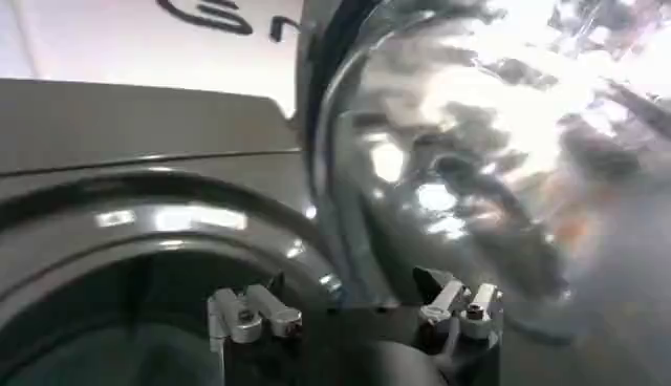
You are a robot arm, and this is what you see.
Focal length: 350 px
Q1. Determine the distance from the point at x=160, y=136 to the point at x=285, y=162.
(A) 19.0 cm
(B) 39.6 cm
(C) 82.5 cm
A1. A

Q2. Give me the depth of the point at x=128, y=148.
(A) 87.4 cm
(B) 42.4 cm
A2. B

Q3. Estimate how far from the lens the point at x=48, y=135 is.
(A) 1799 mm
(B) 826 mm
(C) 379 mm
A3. C

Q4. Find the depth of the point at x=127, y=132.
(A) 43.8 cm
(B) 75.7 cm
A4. A

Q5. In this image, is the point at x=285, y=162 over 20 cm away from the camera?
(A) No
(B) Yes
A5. B

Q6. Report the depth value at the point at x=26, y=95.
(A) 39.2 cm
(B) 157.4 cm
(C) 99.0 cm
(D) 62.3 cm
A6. A

